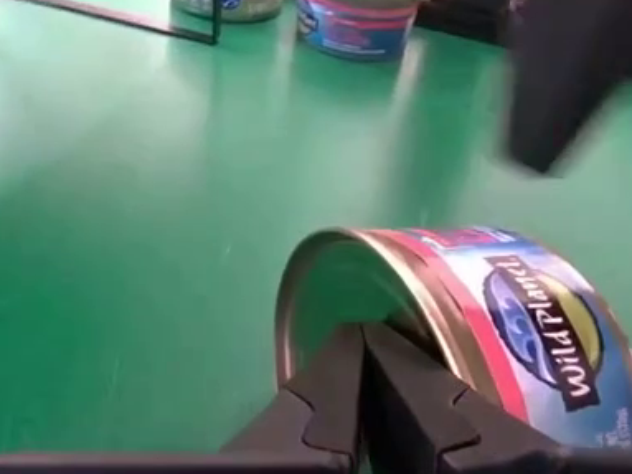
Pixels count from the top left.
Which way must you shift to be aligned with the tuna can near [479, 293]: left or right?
right

